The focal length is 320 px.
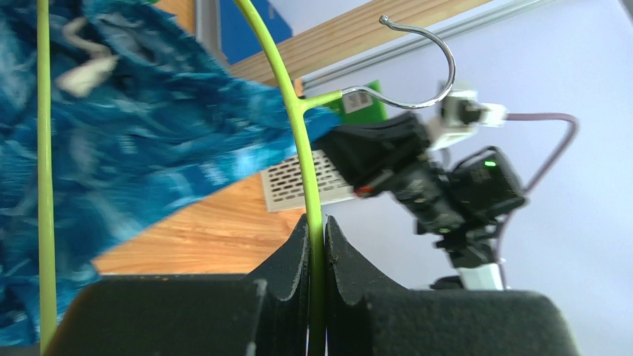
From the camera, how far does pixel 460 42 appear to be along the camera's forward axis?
3.292 ft

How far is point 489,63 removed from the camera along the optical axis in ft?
3.116

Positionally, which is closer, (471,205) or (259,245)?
(471,205)

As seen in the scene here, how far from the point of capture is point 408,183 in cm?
35.0

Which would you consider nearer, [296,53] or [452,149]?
[296,53]

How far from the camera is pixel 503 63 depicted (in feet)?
3.057

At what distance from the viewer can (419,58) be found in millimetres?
1052

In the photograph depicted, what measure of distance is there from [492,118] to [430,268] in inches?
25.73

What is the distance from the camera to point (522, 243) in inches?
31.72

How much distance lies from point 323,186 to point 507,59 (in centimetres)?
68.3

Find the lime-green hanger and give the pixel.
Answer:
(295, 126)

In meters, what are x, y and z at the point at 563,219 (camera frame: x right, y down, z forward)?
(0.596, 0.095, 0.780)

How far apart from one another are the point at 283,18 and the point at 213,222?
2.109 ft

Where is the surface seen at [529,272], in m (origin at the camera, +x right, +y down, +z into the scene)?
(0.515, 0.226, 0.785)

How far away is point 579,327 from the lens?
0.722m

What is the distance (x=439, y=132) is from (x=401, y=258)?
649 mm

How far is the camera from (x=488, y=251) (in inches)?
15.70

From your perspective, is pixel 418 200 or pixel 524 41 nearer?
pixel 418 200
